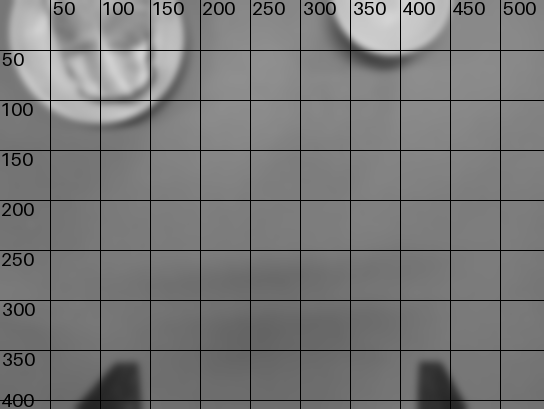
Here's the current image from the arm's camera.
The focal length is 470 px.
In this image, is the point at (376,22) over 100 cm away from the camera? Nope
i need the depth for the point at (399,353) 60.1 cm
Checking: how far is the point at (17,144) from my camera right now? 60.3 cm
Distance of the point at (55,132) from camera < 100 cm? Yep
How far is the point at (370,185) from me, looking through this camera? 58.2 cm
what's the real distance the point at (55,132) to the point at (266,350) 37.8 cm
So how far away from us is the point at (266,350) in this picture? 61.0 cm
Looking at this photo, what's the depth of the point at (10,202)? 61.1 cm
